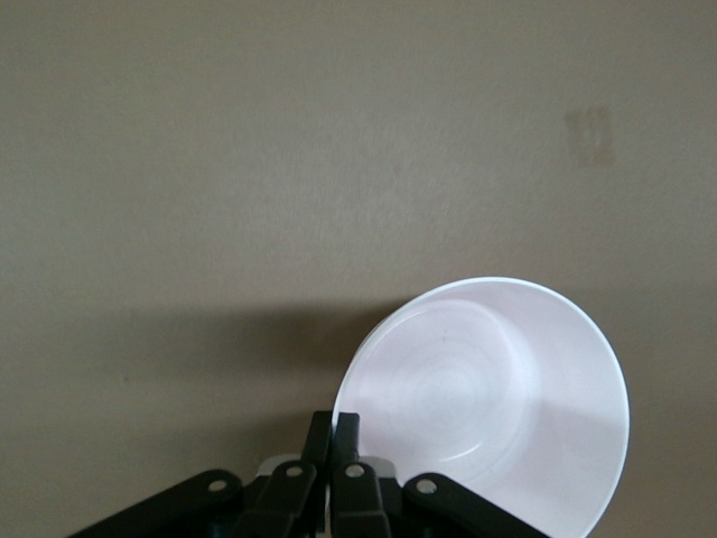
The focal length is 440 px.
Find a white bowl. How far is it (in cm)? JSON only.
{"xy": [489, 383], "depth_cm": 20.1}
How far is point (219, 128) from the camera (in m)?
0.201
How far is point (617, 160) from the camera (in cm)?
21.0
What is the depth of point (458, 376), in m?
0.201
